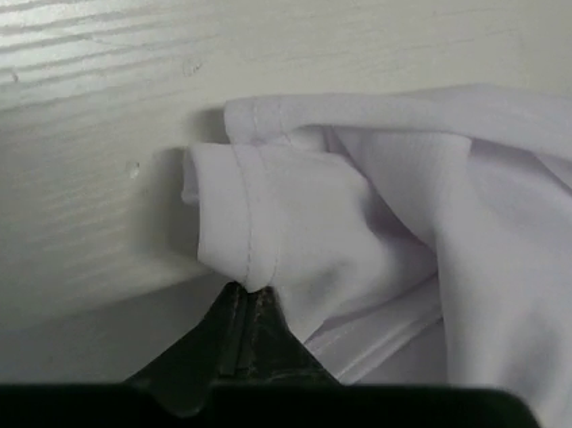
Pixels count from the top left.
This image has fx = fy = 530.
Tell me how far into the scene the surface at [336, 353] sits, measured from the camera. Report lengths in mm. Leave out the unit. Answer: 155
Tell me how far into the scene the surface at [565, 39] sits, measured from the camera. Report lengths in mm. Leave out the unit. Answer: 234
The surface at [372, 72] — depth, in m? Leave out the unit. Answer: 0.178
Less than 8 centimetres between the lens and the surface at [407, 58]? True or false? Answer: false
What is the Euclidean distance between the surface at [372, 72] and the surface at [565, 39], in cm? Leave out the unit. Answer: 11.2
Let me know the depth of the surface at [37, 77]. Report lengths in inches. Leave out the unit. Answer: 4.8
